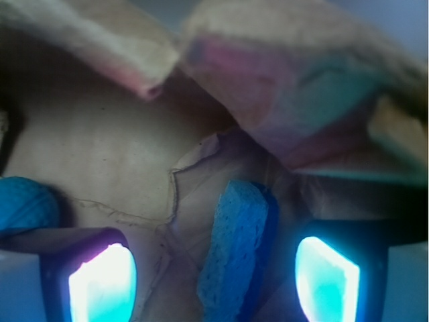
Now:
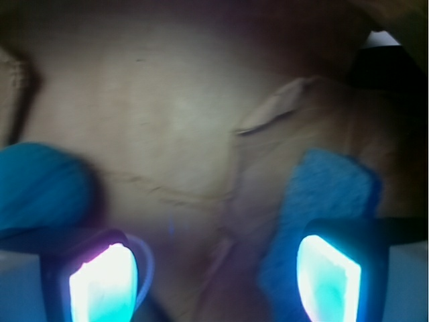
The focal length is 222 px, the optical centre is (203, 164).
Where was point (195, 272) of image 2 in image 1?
[144, 282]
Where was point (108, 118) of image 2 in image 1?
[76, 154]
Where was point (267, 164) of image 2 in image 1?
[201, 193]
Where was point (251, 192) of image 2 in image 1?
[189, 215]
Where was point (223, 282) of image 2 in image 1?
[167, 290]
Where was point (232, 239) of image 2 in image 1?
[174, 254]
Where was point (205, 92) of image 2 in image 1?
[153, 136]
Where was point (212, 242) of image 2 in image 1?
[158, 256]
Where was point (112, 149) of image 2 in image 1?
[79, 180]
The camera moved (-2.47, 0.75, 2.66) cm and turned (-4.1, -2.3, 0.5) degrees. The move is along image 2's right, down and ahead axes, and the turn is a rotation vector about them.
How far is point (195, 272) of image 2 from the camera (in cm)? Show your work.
Match in image 1: (144, 282)
Lens distortion: small
Corrected for the turn = (144, 282) rotated by (4.1, 2.3, -0.5) degrees = (156, 262)
Disparity in x = 156 - 195 = -39 px
Pixels from centre = 156 - 203 = -47 px
Depth = (focal length · move right - pixels from centre · move ahead) / disparity = (222 · (-2.47) - (-47) · 2.66) / (-39) = (-548.34 - (-125.02)) / (-39) = -423.32 / (-39) = 10.9 cm
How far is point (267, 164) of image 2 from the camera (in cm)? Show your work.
Match in image 1: (201, 193)
Lens distortion: small
Corrected for the turn = (201, 193) rotated by (4.1, 2.3, -0.5) degrees = (210, 177)
Disparity in x = 210 - 267 = -57 px
Pixels from centre = 210 - 203 = 7 px
Depth = (focal length · move right - pixels from centre · move ahead) / disparity = (222 · (-2.47) - 7 · 2.66) / (-57) = (-548.34 - 18.62) / (-57) = -566.96 / (-57) = 9.9 cm
